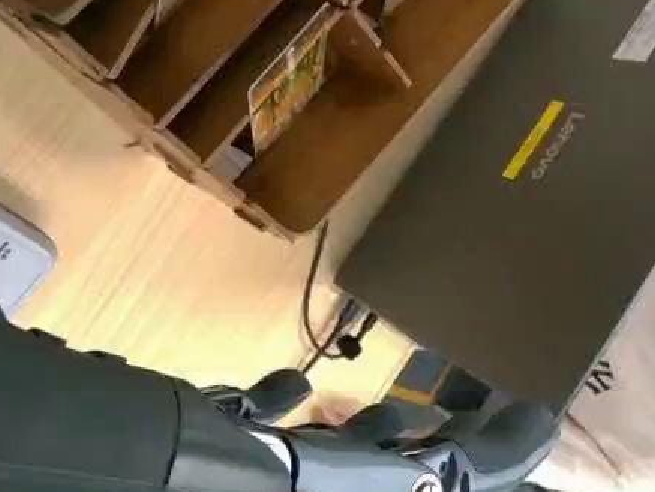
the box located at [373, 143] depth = 325 mm
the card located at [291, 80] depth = 313 mm
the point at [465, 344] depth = 445 mm
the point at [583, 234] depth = 421 mm
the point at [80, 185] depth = 366 mm
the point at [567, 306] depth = 404 mm
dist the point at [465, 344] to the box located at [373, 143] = 184 mm
